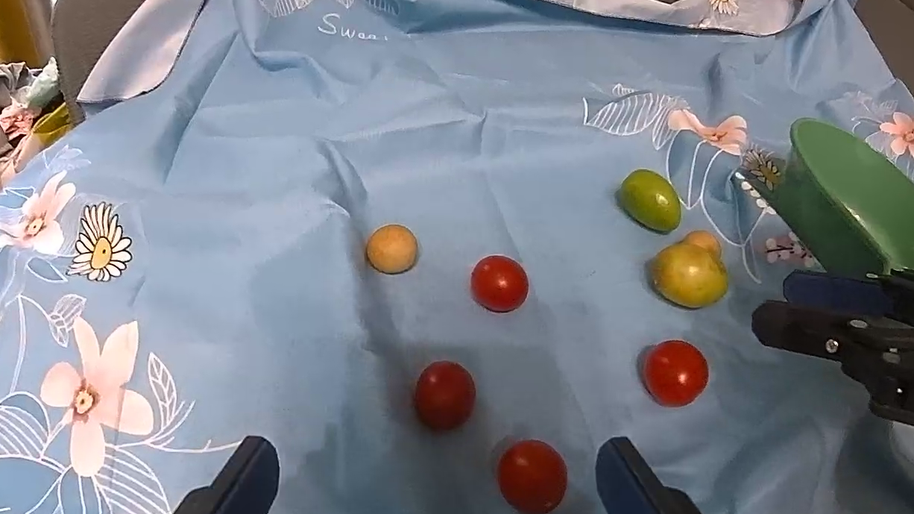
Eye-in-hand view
If you traced a finger across the picture starting from its left side, would it hit the small green oval fruit at pixel [650, 201] after the small tan round fruit at pixel [394, 245]?
Answer:
Yes.
From the camera's view, which of the two is not the rightmost: the small tan round fruit at pixel [394, 245] or the larger yellow-green fruit at pixel [687, 275]?
Answer:
The small tan round fruit.
Bucketing x into two bins where bin 0 is the left half, which does the small green oval fruit at pixel [650, 201] fall in, column 0 or column 1?
Answer:
Column 1.
